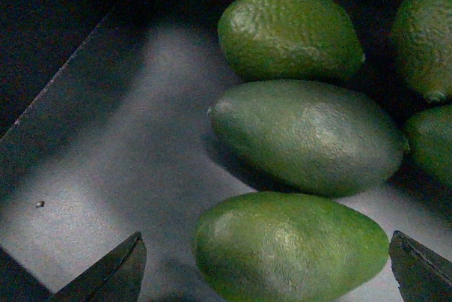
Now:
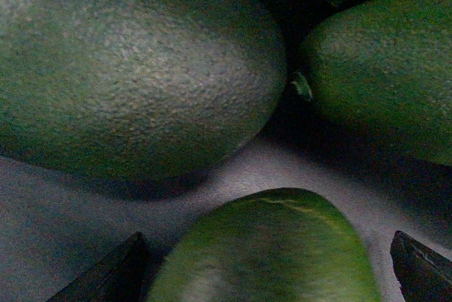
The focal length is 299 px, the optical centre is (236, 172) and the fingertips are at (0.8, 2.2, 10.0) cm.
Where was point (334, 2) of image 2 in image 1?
[430, 102]
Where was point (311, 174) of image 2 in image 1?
[398, 200]
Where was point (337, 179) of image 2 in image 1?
[413, 203]
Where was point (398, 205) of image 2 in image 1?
out of view
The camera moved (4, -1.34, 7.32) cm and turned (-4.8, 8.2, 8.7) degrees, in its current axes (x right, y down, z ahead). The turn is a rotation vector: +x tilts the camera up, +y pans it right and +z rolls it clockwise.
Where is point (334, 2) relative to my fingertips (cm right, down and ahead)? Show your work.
In image 1: (430, 102)
Lens distortion: small
Without the rotation = (430, 102) rotated by (4.8, -8.2, -8.7) degrees = (365, 57)
Parallax in y = 57 - 2 = 55 px
Pixels from centre = 57 - 172 = -115 px
Depth = (focal length × move down - pixels from centre × move ahead) / parallax = (299 × (-1.34) - (-115) × 7.32) / 55 = (-400.66 - (-841.8)) / 55 = 441.14 / 55 = 8.0 cm
Right of the camera = (x - centre x) × depth / focal length = (334 - 236) × 8.0 / 299 = 2.6 cm
Down from the camera = (y - centre y) × depth / focal length = (2 - 172) × 8.0 / 299 = -4.5 cm
From the fingertips = (right, down, depth) - fingertips = (2.6, -4.5, 8.0) - (0.8, 2.2, 10.0) = (1.8, -6.7, -2.0) cm
Between the fingers? no
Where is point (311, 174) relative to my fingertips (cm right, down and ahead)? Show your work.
In image 1: (398, 200)
Lens distortion: small
Without the rotation = (398, 200) rotated by (4.8, -8.2, -8.7) degrees = (347, 154)
Parallax in x = 347 - 311 = 36 px
Pixels from centre = 347 - 236 = 111 px
Depth = (focal length × move right - pixels from centre × move ahead) / parallax = (299 × 4 - 111 × 7.32) / 36 = (1196 - 812.52) / 36 = 383.48 / 36 = 10.7 cm
Right of the camera = (x - centre x) × depth / focal length = (311 - 236) × 10.7 / 299 = 2.7 cm
Down from the camera = (y - centre y) × depth / focal length = (174 - 172) × 10.7 / 299 = 0.1 cm
From the fingertips = (right, down, depth) - fingertips = (2.7, 0.1, 10.7) - (0.8, 2.2, 10.0) = (1.9, -2.1, 0.7) cm
Between the fingers? no
